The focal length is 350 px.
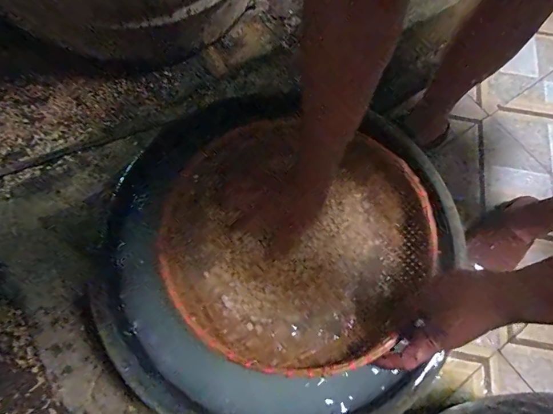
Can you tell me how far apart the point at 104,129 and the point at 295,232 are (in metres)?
0.433

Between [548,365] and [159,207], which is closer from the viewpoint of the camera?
[159,207]

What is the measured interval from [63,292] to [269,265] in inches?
13.21

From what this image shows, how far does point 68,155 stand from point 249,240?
397 millimetres

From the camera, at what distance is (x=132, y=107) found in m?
0.672

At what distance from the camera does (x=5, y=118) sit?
0.649 metres

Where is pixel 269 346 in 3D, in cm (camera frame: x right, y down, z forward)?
(-0.9, 17.2, 42.4)

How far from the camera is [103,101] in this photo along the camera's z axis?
67.6cm

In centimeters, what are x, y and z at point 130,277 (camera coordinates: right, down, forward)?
(-19.3, 9.4, 45.9)

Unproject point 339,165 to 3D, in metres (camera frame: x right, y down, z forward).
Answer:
(0.099, -0.066, 0.543)

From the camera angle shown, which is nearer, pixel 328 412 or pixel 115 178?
pixel 328 412

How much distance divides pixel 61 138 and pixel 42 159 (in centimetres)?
5.2

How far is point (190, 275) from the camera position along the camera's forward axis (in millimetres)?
461

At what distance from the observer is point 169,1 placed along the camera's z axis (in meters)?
0.532

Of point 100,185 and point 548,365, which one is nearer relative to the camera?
point 100,185

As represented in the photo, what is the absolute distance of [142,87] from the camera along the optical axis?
2.243 ft

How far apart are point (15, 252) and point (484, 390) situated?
874mm

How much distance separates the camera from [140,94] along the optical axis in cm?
68.0

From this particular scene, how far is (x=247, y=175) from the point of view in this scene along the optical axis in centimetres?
52.6

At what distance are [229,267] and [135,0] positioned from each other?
1.319ft

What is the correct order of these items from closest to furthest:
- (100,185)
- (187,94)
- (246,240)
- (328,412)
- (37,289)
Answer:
1. (328,412)
2. (246,240)
3. (37,289)
4. (100,185)
5. (187,94)

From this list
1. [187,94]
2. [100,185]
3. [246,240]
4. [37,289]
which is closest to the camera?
[246,240]

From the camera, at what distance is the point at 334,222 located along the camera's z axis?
50.5 cm
